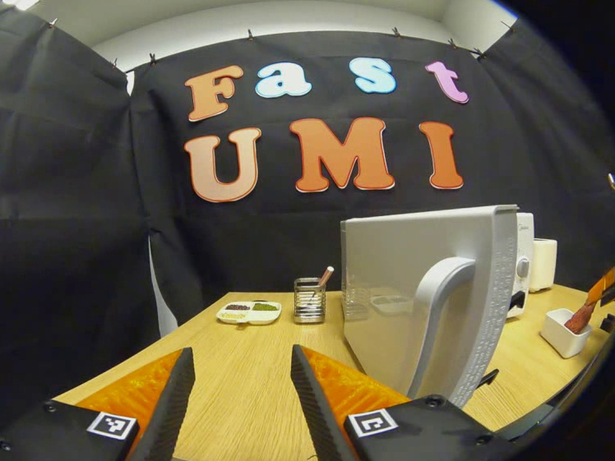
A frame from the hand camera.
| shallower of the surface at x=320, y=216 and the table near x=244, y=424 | the table near x=244, y=424 |
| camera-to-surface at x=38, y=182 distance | 0.42 meters |
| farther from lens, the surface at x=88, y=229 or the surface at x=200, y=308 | the surface at x=200, y=308 |
